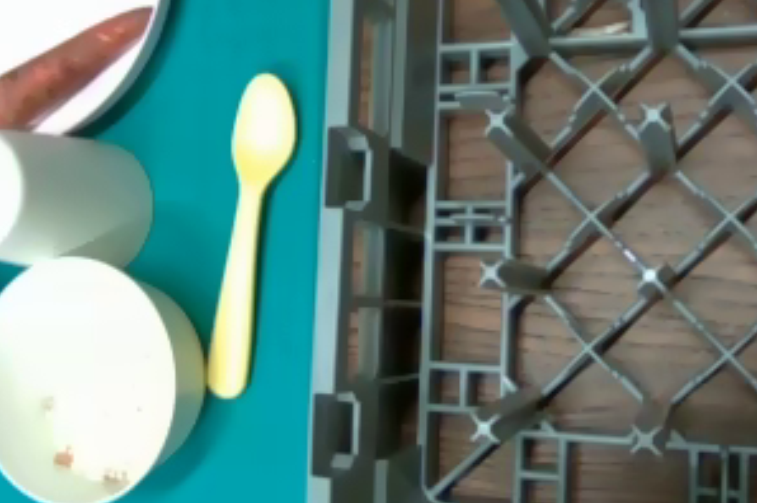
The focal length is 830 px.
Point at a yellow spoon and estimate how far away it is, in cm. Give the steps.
Position in the image: (262, 130)
Endpoints: (236, 394), (271, 78)
Size in pixels = sqrt((271 - 236)**2 + (394 - 78)**2) = 318 px
Physical size ~ 15.6 cm
Distance = focal length * physical size / size in pixels = 830 * 15.6 / 318 = 40.7 cm
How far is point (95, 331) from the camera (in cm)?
42.6
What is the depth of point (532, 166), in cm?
34.7
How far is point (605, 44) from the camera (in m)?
0.353
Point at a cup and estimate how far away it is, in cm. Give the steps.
Position in the image: (39, 196)
Endpoints: (35, 262), (44, 135)
Size in pixels = sqrt((44 - 35)**2 + (262 - 135)**2) = 127 px
Physical size ~ 5.9 cm
Distance = focal length * physical size / size in pixels = 830 * 5.9 / 127 = 38.6 cm
